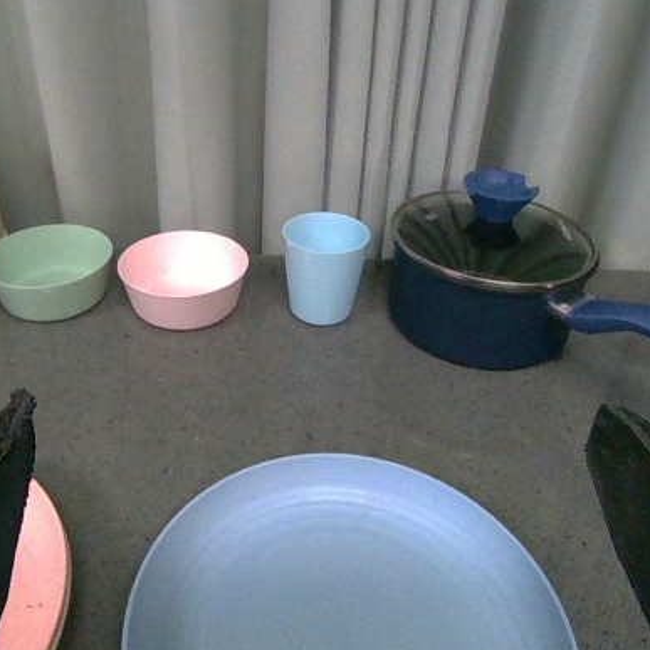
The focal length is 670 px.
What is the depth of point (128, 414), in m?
0.496
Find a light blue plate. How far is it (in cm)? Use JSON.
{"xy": [325, 560], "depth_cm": 38.4}
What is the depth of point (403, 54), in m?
0.577
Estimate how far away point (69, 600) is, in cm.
37.0
